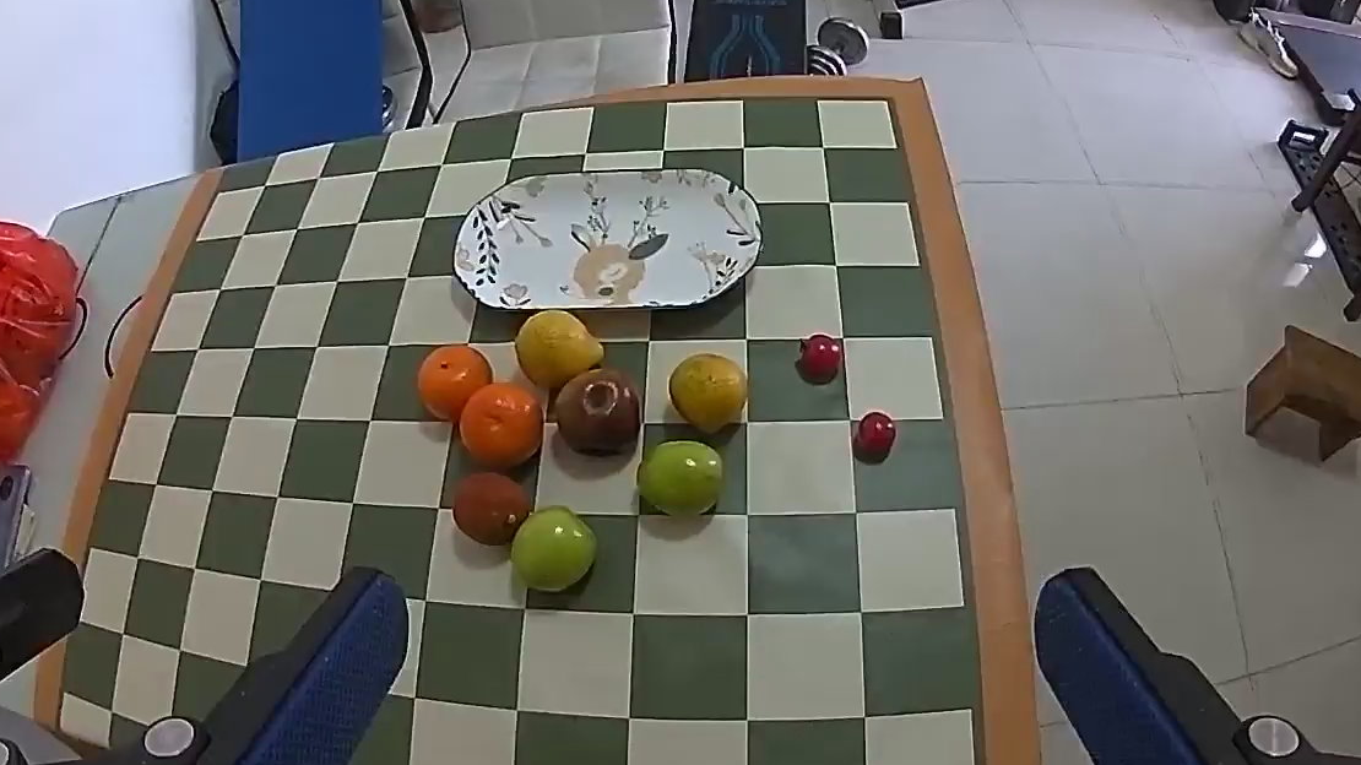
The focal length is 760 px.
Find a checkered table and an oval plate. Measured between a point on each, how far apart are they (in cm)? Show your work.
Checkered table: pixel (789, 629), depth ≈ 50.4 cm
Oval plate: pixel (500, 249), depth ≈ 68.0 cm
Gap across the image ≈ 38.5 cm
Depth gap = 68.0 - 50.4 = 17.6 cm
Straight-line distance = √(gap across the image² + depth gap²) = √(38.5² + 17.6²) = 42.3 cm
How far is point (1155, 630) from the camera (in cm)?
112.9
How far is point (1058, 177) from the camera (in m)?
1.69
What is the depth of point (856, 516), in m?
0.55
